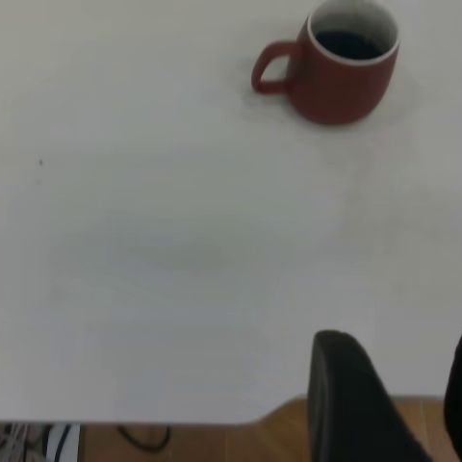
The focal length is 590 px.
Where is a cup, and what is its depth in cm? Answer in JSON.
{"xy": [343, 63], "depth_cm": 49.7}
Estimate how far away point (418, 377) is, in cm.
46.3
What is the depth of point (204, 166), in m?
0.550
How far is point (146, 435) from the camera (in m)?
1.209
